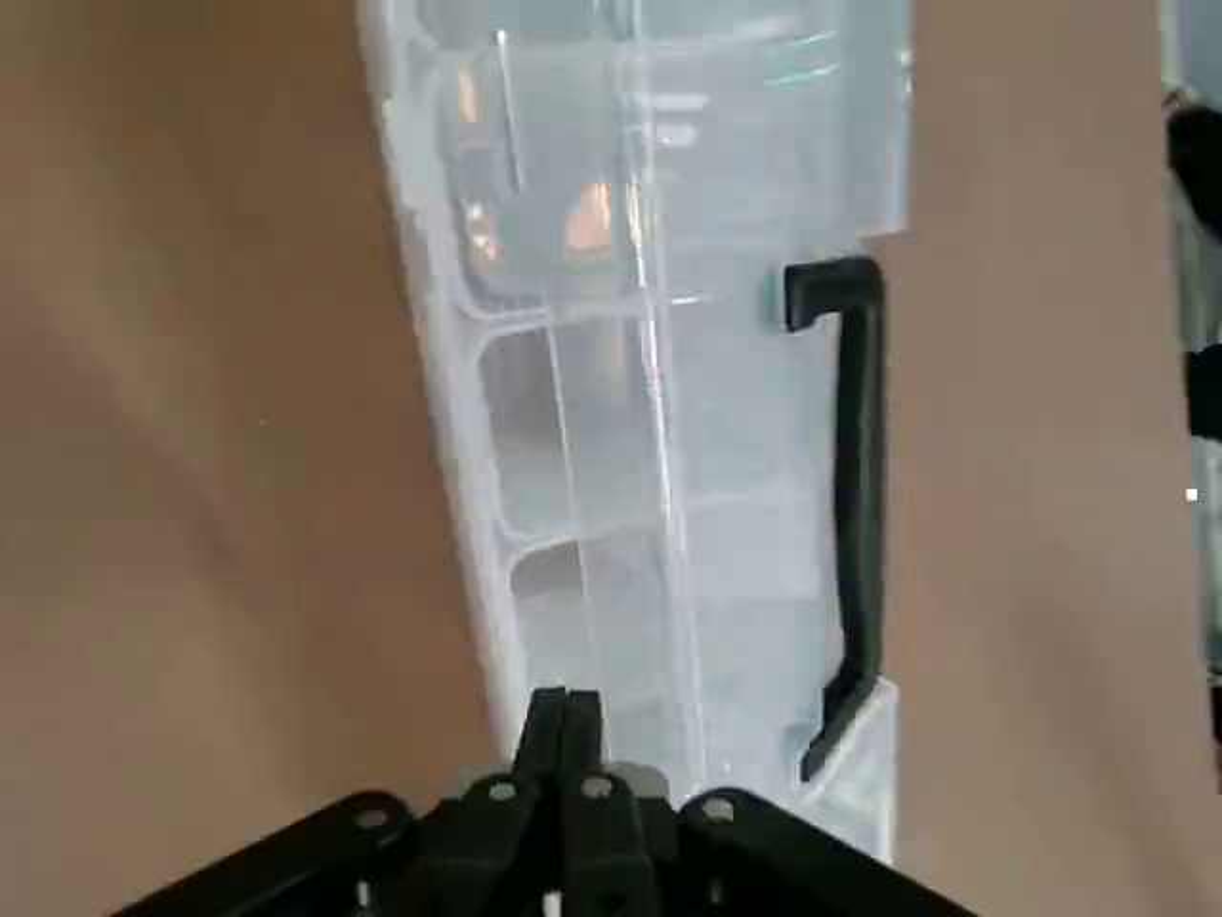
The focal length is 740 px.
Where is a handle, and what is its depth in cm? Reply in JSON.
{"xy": [863, 480], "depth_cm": 24.7}
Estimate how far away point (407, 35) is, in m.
0.22
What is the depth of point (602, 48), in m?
0.24
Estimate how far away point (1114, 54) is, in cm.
33.4
